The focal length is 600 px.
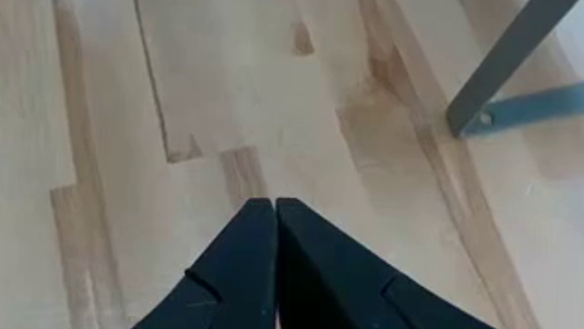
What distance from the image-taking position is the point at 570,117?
321mm

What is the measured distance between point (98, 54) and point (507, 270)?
22.4 cm

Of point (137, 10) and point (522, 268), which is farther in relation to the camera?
point (137, 10)

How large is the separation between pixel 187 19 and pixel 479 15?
16.0cm

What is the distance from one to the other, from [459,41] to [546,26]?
0.358ft

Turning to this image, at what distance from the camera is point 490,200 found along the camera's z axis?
300mm

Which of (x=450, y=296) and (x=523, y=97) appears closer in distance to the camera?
(x=450, y=296)

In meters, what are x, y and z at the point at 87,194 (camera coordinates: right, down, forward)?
(-0.096, 0.014, 0.277)

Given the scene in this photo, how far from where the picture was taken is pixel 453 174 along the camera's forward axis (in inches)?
11.92

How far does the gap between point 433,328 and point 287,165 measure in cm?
23.1

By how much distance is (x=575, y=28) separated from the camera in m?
0.343

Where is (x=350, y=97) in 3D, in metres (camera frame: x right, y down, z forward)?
(0.029, -0.035, 0.312)

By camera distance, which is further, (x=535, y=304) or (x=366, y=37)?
(x=366, y=37)

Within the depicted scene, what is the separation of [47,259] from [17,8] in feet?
0.457

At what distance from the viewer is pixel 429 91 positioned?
31.8 cm

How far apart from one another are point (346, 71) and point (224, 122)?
7.0cm

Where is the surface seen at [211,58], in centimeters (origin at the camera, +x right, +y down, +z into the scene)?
(-4.2, -5.6, 31.1)

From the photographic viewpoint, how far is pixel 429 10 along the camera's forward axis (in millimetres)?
336

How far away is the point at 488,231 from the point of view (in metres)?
0.294

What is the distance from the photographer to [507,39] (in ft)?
0.817

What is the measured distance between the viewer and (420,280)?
0.927ft
